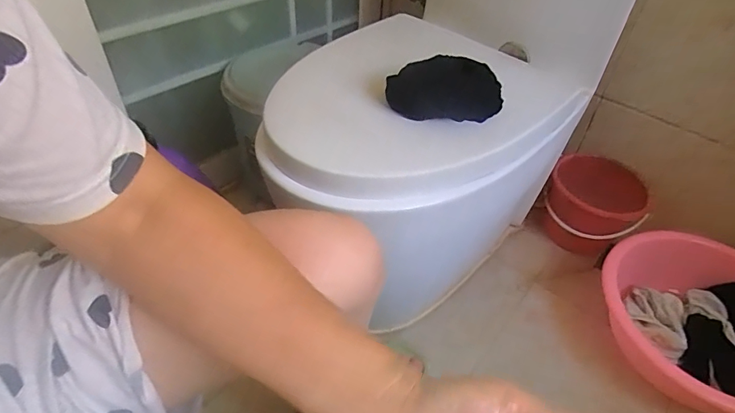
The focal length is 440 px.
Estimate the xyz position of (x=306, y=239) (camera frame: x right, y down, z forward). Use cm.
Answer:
(-4.7, 2.6, 35.6)

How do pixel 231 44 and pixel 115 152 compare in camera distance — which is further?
pixel 231 44

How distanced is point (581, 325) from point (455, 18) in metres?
0.858

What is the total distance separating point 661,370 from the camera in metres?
0.680

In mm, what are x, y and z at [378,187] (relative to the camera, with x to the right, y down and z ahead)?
(14, -22, 498)

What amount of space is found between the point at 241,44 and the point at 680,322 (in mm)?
1043

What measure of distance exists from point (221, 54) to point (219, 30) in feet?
0.165

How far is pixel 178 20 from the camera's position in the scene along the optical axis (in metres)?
0.853

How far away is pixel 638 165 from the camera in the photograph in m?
0.974

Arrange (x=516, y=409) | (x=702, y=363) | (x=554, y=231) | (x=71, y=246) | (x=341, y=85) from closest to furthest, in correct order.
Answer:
(x=516, y=409), (x=71, y=246), (x=341, y=85), (x=702, y=363), (x=554, y=231)

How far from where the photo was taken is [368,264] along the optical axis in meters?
0.359

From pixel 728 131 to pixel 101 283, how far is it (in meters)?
1.041

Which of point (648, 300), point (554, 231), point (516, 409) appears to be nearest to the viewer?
point (516, 409)

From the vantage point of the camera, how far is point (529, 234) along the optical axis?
1042mm

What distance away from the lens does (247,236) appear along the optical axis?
0.977 ft

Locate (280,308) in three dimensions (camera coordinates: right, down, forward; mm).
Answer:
(-51, 61, 268)

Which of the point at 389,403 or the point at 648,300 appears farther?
the point at 648,300

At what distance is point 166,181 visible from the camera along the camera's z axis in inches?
11.76

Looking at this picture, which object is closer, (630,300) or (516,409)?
(516,409)

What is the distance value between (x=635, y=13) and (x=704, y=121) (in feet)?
0.887

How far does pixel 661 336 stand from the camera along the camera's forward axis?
2.611 feet

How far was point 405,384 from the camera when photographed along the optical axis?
245mm

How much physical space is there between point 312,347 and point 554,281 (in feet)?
2.682
